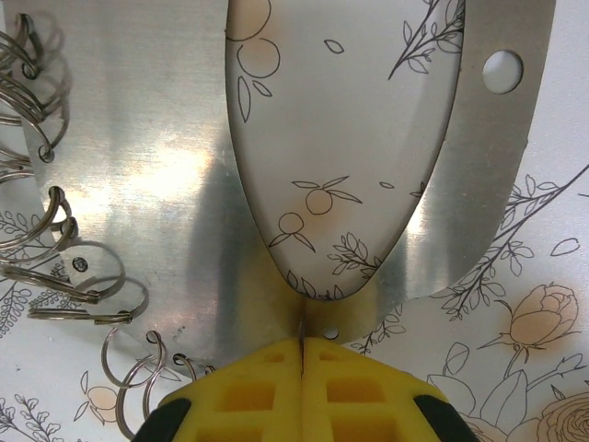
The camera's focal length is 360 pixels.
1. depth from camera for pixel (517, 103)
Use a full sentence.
Pixel (517, 103) appears at a camera distance of 8.1 cm.
